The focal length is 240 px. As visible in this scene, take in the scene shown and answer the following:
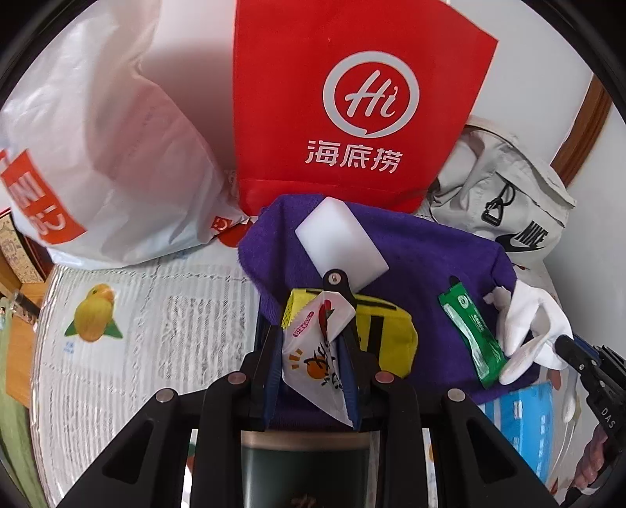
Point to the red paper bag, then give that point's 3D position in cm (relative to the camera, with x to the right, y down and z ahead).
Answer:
[352, 102], at (3.6, -14.0, 16.1)

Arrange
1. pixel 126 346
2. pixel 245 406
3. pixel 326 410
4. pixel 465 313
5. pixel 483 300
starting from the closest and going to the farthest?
pixel 245 406, pixel 326 410, pixel 126 346, pixel 465 313, pixel 483 300

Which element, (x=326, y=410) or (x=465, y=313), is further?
(x=465, y=313)

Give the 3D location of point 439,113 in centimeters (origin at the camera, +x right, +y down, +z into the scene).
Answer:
(12.4, -15.1, 16.7)

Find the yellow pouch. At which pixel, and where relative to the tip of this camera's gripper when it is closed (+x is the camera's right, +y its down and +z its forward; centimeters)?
(387, 332), offset (6.3, 1.4, 5.1)

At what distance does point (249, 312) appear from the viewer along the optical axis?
0.209 metres

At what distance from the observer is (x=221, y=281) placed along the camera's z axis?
0.219m

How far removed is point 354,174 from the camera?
0.231 meters

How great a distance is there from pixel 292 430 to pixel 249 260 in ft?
0.424

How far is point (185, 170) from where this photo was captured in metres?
0.170

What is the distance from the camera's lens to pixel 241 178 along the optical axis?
0.228m

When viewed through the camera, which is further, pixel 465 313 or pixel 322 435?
pixel 465 313

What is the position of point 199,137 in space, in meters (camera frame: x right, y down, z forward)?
(-0.100, -0.122, 0.178)

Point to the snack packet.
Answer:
(317,351)

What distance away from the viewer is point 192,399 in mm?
70

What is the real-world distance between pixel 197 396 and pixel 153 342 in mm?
144

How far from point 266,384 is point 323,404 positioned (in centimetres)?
4.7

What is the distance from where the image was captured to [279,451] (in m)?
0.104

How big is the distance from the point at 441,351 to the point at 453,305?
5.7 centimetres

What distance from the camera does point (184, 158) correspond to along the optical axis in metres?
0.165
